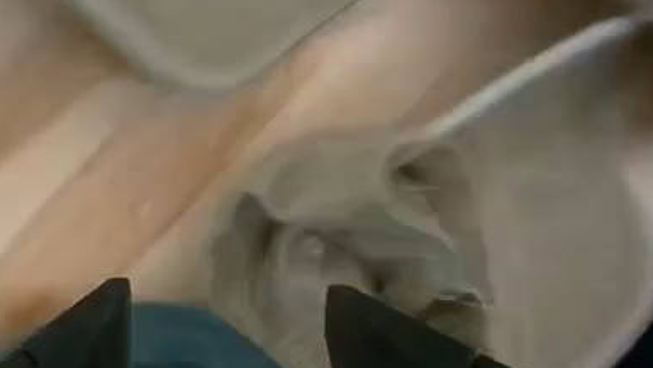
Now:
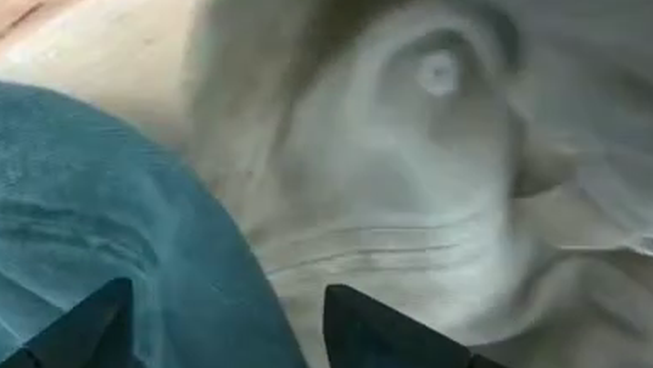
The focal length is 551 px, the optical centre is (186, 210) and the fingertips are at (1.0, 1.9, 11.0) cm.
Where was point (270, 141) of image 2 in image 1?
[248, 296]
